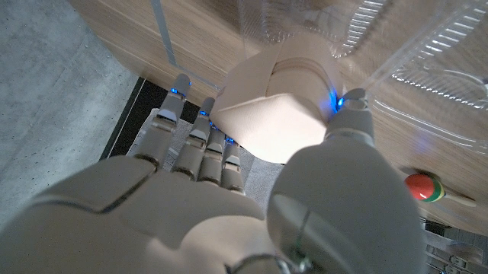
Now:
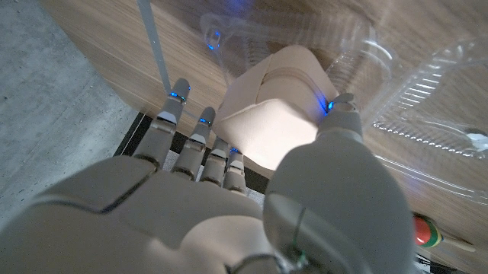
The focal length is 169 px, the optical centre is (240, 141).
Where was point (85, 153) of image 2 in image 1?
[90, 119]
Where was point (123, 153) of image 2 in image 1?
[128, 119]
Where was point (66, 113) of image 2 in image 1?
[64, 75]
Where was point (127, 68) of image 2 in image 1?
[122, 20]
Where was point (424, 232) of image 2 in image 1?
[427, 188]
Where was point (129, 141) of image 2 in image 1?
[132, 107]
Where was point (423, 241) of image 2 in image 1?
[425, 196]
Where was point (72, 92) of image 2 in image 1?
[67, 51]
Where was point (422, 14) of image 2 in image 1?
out of view
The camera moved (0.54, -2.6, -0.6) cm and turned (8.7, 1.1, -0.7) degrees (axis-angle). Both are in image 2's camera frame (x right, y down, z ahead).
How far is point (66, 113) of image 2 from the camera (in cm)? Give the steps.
Same point in image 1: (64, 75)
Lens distortion: small, but non-square pixels can throw off triangulation
Estimated depth ≈ 43.9 cm
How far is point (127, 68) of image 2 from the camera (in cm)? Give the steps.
Same point in image 1: (122, 20)
Lens distortion: small, but non-square pixels can throw off triangulation
Estimated depth ≈ 36.5 cm
